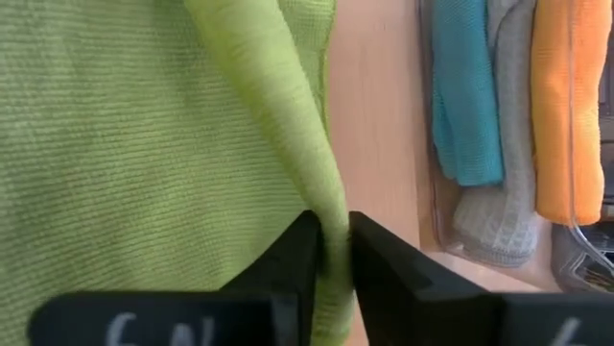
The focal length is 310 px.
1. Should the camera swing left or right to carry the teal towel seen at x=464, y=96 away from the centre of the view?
left
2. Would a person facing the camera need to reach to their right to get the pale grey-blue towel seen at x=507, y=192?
no
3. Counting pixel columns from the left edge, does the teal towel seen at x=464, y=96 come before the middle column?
no
